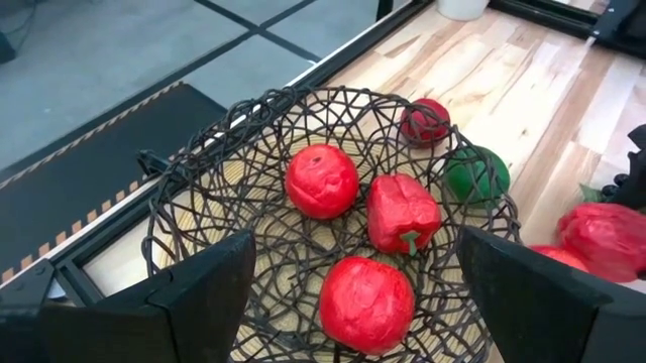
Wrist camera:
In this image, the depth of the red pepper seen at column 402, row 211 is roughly 312 millimeters.
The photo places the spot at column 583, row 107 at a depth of 511 millimeters.
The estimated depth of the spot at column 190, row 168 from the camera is 311 millimeters.
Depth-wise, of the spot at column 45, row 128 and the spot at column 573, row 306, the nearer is the spot at column 573, row 306.
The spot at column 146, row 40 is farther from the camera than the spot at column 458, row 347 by 1817 millimeters.
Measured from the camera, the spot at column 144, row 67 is 1929 millimeters away.
